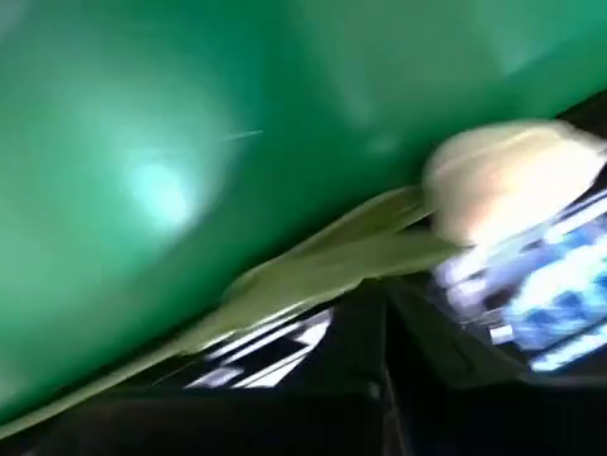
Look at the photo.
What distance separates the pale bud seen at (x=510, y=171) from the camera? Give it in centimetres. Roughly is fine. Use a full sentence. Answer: The pale bud seen at (x=510, y=171) is at a depth of 12cm.
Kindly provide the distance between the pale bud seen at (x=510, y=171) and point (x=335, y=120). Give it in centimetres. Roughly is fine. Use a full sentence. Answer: Measured in 3D, the distance from the pale bud seen at (x=510, y=171) to point (x=335, y=120) is 5cm.
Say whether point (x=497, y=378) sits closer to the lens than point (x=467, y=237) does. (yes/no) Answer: yes
